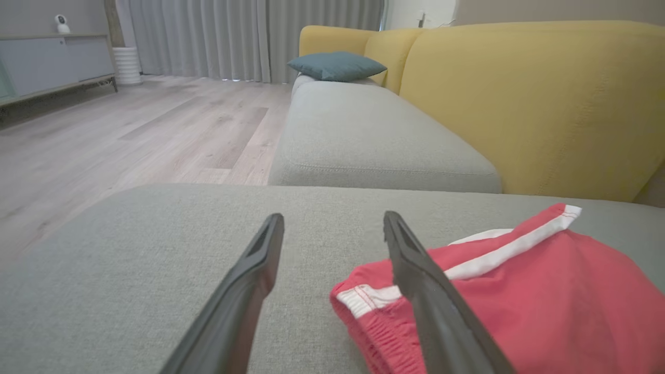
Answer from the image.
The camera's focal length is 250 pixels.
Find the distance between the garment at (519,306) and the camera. 180 millimeters
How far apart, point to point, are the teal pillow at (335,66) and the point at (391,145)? 1101 millimeters
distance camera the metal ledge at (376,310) Not in frame
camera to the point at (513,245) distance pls 236 millimeters
